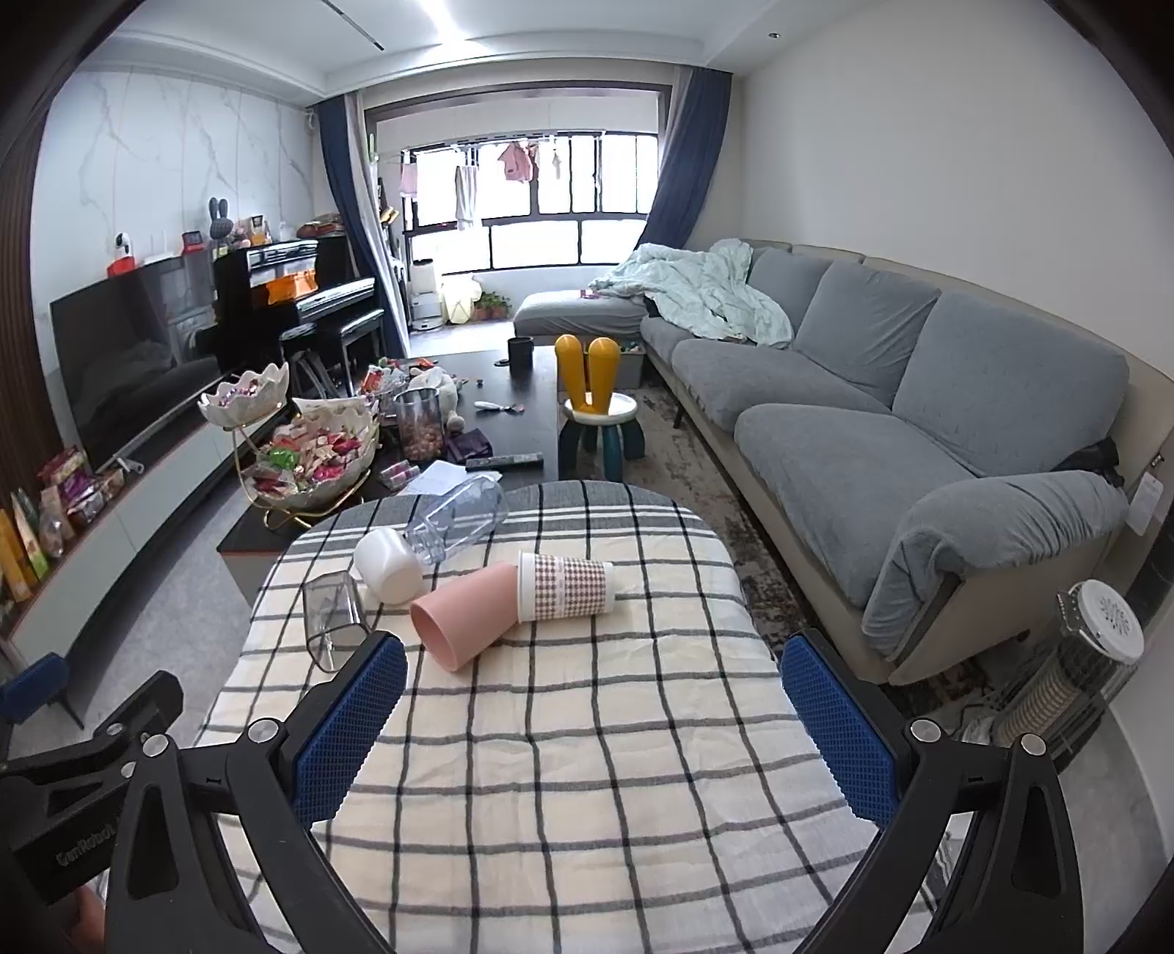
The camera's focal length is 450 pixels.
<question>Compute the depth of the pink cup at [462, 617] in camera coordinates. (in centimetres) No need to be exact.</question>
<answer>37</answer>
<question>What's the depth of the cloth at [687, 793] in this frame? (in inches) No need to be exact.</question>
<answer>11</answer>
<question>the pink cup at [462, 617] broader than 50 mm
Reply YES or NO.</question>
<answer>YES</answer>
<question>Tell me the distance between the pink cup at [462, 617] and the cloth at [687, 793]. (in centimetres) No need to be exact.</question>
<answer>23</answer>
